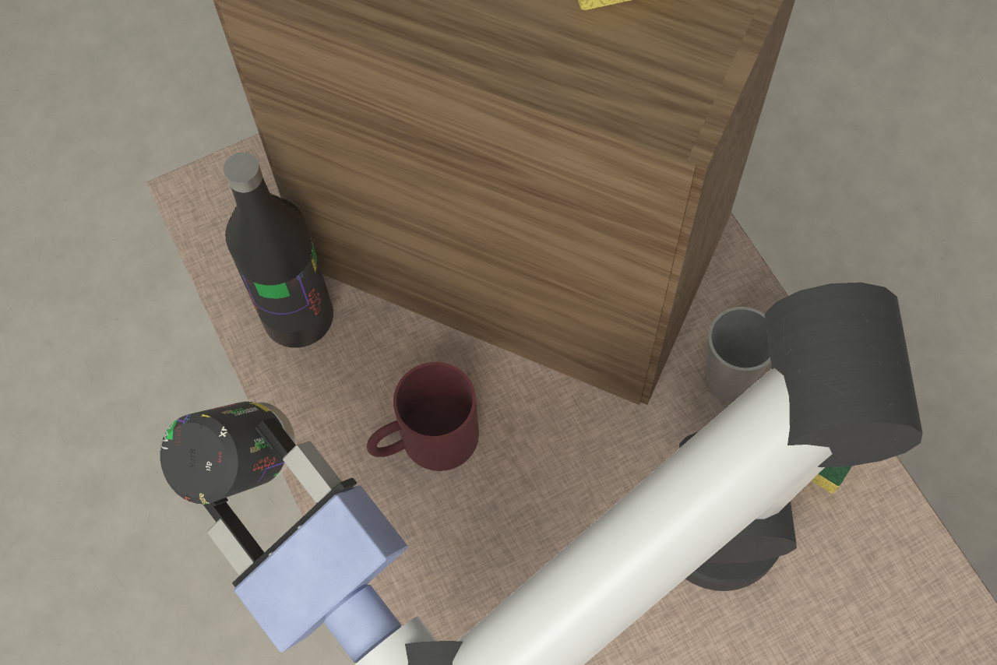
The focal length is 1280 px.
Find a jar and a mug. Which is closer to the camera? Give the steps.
Jar: pixel (221, 452), depth ≈ 93.9 cm
Mug: pixel (432, 413), depth ≈ 131.1 cm
Compare the depths: 93.9 < 131.1
Answer: jar
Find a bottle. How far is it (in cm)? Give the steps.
Location: (276, 258)
Edges: (235, 261), (309, 236)
Span in the image = √((309 − 235)² + (261 − 236)²) = 78 px
Physical span ≈ 7.2 cm
Distance = focal length × physical span / span in the image = 1280 × 7.2 / 78 = 118.2 cm
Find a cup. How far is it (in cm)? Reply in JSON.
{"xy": [737, 348], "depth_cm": 130.6}
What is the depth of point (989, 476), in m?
2.10
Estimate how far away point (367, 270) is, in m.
1.32
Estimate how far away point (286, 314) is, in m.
1.27
